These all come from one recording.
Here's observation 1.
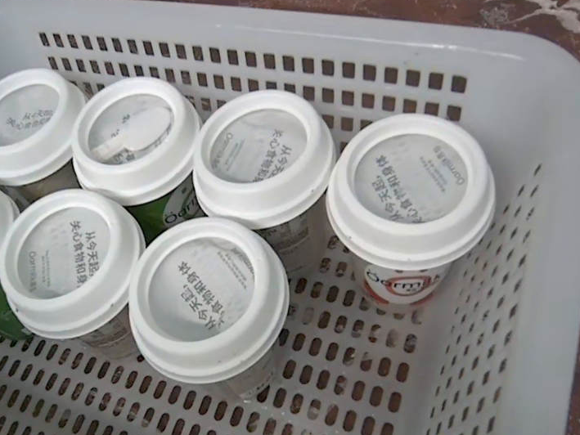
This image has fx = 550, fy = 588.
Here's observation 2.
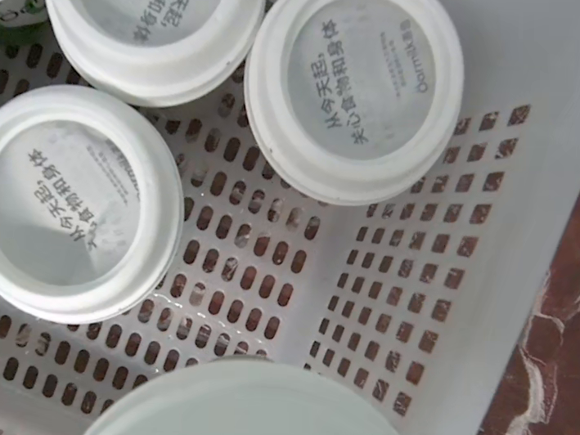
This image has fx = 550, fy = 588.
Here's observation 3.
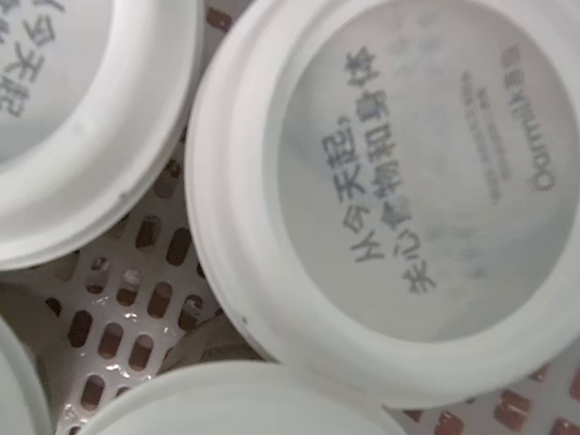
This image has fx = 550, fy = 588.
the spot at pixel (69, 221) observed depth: 82 mm
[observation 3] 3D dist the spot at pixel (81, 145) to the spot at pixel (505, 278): 68 mm
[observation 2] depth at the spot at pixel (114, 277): 169 mm
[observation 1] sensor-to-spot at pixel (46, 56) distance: 350 mm
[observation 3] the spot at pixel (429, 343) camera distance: 90 mm
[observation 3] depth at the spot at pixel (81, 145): 80 mm
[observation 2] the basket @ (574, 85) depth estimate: 176 mm
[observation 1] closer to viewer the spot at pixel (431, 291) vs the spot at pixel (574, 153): the spot at pixel (574, 153)
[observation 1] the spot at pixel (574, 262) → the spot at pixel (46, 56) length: 311 mm
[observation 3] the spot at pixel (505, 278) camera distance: 91 mm
